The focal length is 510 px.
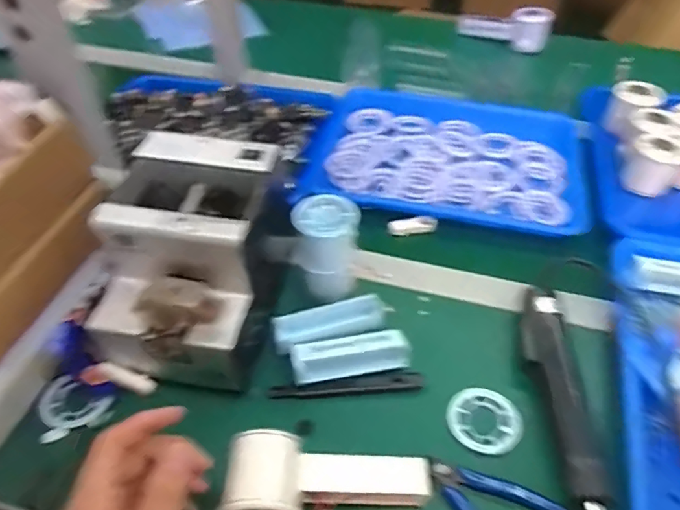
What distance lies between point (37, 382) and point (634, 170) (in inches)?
26.33

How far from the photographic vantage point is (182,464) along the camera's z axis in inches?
13.40

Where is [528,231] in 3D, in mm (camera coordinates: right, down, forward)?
(220, -28, 593)

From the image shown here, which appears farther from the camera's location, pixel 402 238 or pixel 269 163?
pixel 402 238

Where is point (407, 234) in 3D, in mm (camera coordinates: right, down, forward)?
(80, -24, 607)

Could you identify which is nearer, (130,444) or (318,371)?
(130,444)

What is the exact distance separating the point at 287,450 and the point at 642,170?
1.728 feet

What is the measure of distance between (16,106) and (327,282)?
31.7 centimetres

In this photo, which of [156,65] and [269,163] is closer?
[269,163]

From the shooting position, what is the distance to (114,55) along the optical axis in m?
0.871

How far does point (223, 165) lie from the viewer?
0.452 metres

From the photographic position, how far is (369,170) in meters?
0.666

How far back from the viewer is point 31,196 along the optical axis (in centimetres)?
43.2

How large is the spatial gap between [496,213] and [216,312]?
1.186 ft

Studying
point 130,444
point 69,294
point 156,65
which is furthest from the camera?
point 156,65

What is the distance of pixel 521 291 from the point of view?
1.688 ft

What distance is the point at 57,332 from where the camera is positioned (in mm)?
414

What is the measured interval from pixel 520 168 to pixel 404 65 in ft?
0.917

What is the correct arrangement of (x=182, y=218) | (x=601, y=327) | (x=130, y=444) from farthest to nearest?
(x=601, y=327) → (x=182, y=218) → (x=130, y=444)

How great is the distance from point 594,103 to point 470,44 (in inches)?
10.45

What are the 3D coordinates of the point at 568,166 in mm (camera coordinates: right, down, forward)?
(305, -118, 678)

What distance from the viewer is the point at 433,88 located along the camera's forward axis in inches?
31.16

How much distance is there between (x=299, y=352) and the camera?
46.2cm
